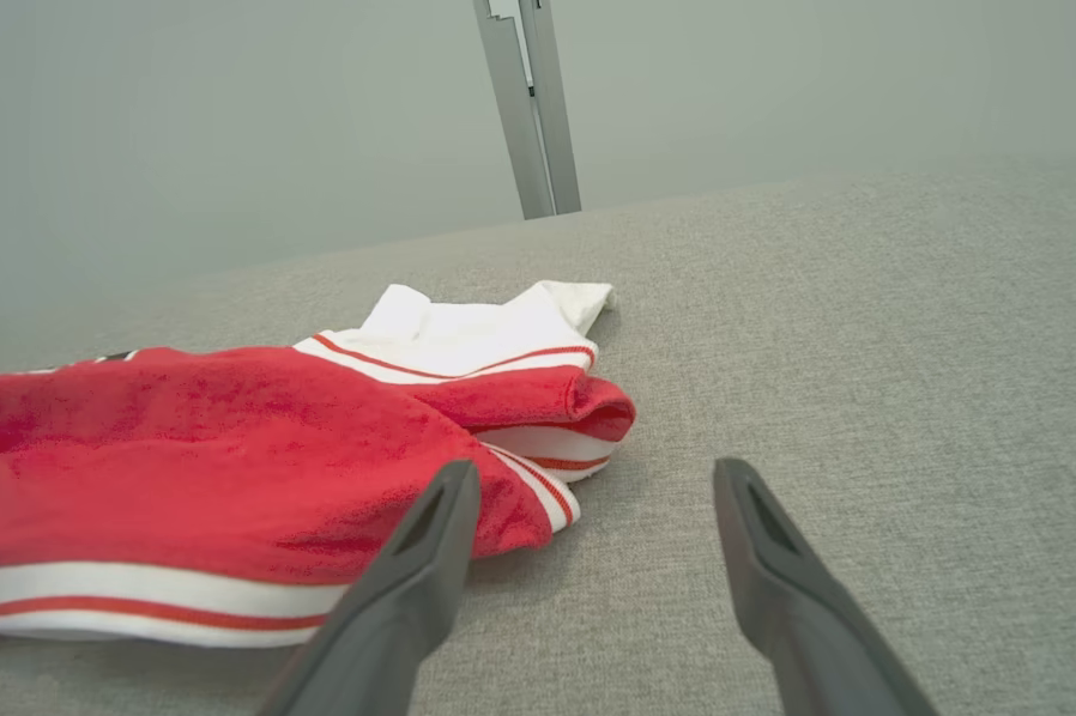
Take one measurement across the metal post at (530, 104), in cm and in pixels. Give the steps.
Real span ≈ 7.3 cm
Endpoints: (498, 110), (565, 99)
Apparent span = √((565 − 498)² + (110 − 99)²) = 68 px
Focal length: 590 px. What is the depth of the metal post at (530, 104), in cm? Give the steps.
Depth = focal length × real span / apparent span = 590 × 7.3 / 68 = 63.3 cm
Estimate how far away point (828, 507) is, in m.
0.188
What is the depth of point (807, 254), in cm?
30.7
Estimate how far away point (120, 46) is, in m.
0.588
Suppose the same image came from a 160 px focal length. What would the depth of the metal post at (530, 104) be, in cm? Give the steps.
Depth = focal length × real span / apparent span = 160 × 7.3 / 68 = 17.2 cm
